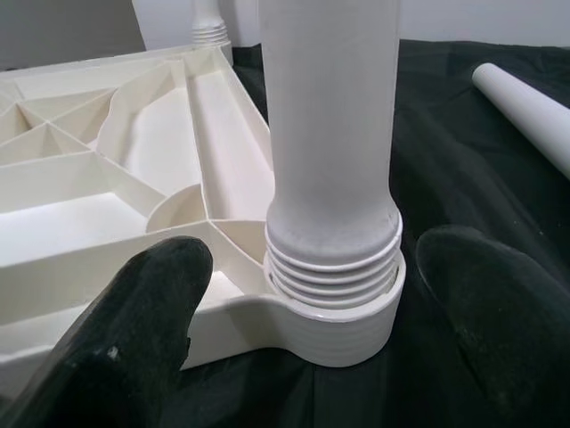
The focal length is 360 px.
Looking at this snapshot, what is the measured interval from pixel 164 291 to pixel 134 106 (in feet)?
1.15

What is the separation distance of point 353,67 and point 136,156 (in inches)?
9.60

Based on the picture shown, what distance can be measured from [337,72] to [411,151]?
0.609ft

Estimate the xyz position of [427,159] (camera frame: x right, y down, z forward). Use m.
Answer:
(0.096, -0.034, 0.238)

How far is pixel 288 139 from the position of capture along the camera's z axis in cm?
9.5

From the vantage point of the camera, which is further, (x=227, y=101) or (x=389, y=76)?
(x=227, y=101)

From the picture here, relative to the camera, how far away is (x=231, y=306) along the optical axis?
120 mm

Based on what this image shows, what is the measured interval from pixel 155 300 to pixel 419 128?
0.865ft

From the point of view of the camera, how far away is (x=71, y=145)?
11.53 inches

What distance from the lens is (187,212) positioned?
18.8 centimetres

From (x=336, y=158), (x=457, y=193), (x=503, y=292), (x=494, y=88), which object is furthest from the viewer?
(x=494, y=88)

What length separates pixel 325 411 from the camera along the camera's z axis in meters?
0.11

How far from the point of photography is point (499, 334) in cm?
6.7

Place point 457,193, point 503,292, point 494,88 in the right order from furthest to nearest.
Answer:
point 494,88 > point 457,193 > point 503,292

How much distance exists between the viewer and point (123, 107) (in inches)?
14.08

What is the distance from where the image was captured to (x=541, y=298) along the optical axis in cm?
6.3

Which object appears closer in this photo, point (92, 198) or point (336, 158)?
point (336, 158)

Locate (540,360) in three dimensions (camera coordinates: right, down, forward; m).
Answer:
(0.042, 0.025, 0.059)

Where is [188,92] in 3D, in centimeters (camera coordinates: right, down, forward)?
(-10.8, -13.2, 40.5)

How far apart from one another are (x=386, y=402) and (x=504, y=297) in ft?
0.21

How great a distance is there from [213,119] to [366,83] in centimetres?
27.1

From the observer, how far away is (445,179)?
0.21m

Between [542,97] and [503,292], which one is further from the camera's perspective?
[542,97]
